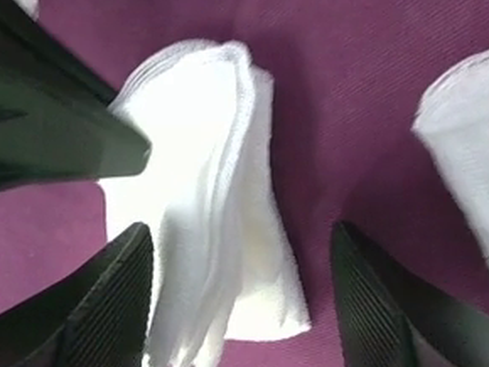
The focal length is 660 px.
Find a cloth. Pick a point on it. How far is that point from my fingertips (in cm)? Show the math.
Where the fingertips would meet: at (242, 234), depth ~ 14.9 cm
Cloth: at (226, 281), depth ~ 14.0 cm
Ahead = object depth - fingertip depth = 14.0 - 14.9 = -0.9 cm
Right of the fingertips ~ -0.3 cm
Down from the fingertips ~ 0.9 cm
Total distance = sqrt(ahead**2 + right**2 + down**2) = sqrt((-0.9)**2 + (-0.3)**2 + 0.9**2) = 1.3 cm
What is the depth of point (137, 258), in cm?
12.8
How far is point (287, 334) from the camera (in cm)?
15.4
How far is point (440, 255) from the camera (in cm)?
13.4
